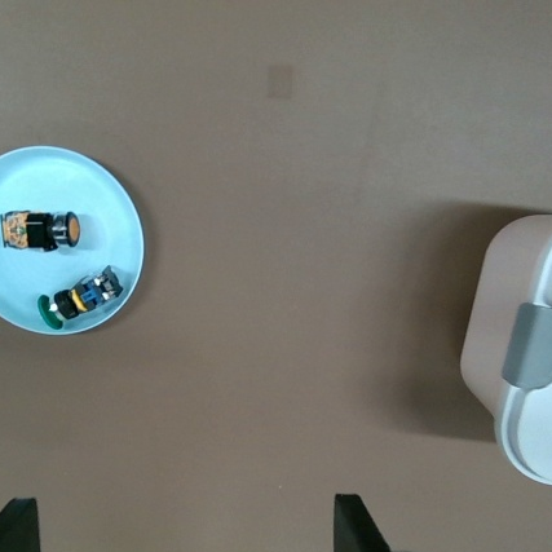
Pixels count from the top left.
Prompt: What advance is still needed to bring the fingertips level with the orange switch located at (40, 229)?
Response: Roughly 32.0 centimetres

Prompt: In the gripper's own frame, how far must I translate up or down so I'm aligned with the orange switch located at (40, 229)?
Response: 11.6 centimetres up

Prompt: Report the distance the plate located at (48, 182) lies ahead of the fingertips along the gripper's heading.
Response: Roughly 34.4 centimetres

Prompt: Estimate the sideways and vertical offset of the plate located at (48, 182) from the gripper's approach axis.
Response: 16.1 centimetres to the left and 16.4 centimetres up

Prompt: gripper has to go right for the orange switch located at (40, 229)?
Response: No

